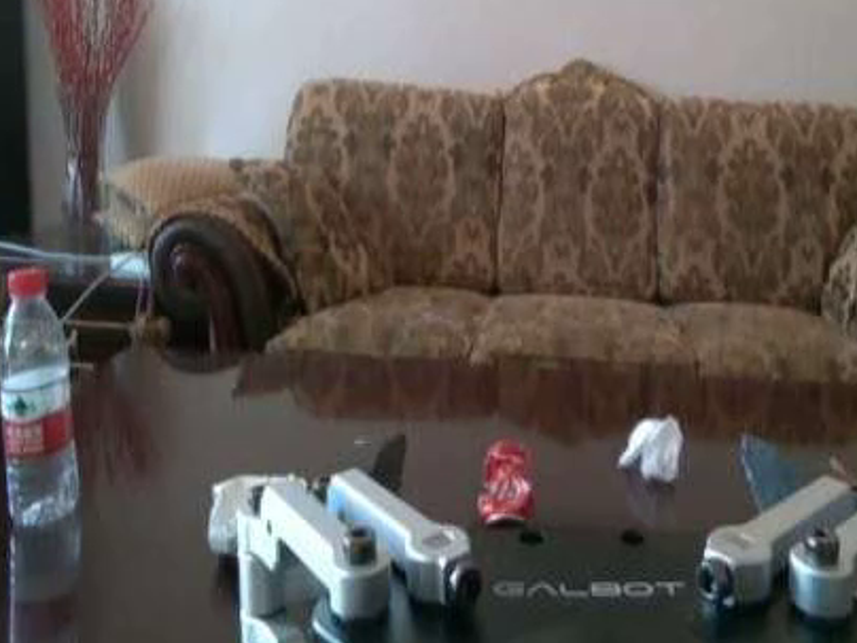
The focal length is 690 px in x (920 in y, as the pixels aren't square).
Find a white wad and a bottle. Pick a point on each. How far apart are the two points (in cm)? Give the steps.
White wad: pixel (652, 446), depth ≈ 92.0 cm
Bottle: pixel (37, 393), depth ≈ 73.3 cm
Difference across the image ≈ 69.8 cm
Depth difference = 92.0 − 73.3 = 18.7 cm
Straight-line distance = √(difference across the image² + depth difference²) = √(69.8² + 18.7²) = 72.3 cm
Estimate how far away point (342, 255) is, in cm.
200.8
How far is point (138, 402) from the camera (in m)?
1.08
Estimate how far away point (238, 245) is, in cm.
179.4
